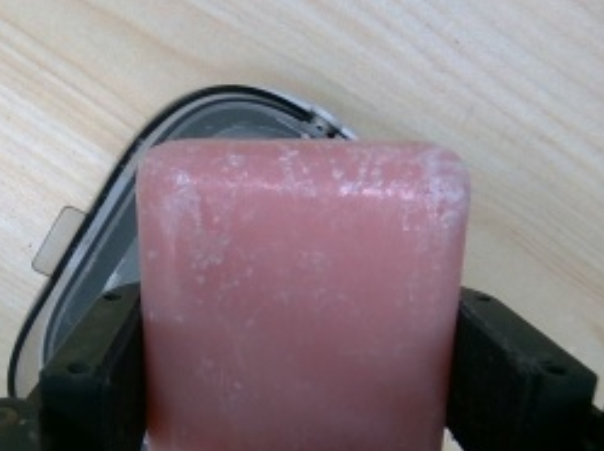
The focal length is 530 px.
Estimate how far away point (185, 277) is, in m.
0.079
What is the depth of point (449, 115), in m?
0.183
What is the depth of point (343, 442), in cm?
8.5
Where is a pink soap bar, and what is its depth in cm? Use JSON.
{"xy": [302, 233], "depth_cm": 7.7}
